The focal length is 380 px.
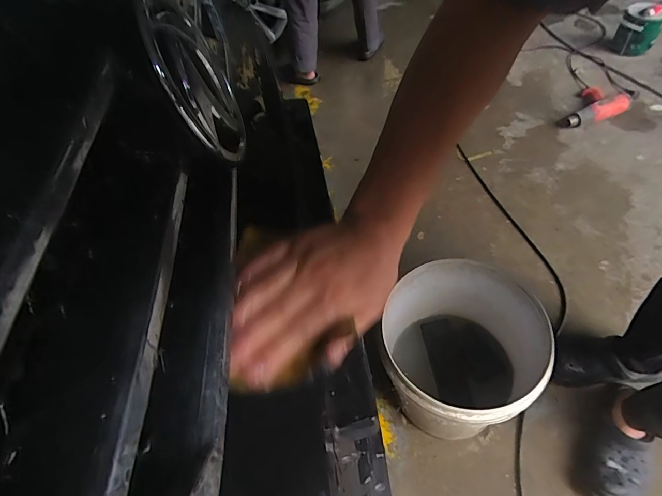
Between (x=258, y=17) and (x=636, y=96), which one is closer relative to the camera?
(x=636, y=96)

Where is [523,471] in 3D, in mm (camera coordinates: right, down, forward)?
(446, 519, 877)

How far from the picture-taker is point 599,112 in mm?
1517

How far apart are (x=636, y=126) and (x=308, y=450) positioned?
6.278 ft

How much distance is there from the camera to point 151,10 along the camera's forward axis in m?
0.253

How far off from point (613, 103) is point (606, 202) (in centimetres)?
51.4

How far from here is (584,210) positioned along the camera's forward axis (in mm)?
1300

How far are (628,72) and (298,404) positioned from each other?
2281 mm

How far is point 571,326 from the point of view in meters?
1.062

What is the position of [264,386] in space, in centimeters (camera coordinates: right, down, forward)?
(-4.6, 9.6, 26.1)

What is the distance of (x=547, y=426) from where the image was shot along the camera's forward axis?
3.026 ft

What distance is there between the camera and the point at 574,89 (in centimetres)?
179.7

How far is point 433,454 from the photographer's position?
0.942m

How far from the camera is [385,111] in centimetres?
186.2

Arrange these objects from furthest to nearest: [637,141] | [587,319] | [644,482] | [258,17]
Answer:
[258,17], [637,141], [587,319], [644,482]

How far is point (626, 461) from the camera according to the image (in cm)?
82.0

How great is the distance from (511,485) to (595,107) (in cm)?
143.5

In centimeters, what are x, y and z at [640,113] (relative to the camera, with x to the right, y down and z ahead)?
(127.7, -55.4, 156.3)

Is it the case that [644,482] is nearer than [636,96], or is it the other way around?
[644,482]

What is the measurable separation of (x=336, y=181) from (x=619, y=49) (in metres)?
1.576

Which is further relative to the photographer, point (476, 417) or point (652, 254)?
point (652, 254)

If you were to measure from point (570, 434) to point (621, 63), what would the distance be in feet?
5.895

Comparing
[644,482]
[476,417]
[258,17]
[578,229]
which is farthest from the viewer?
[258,17]
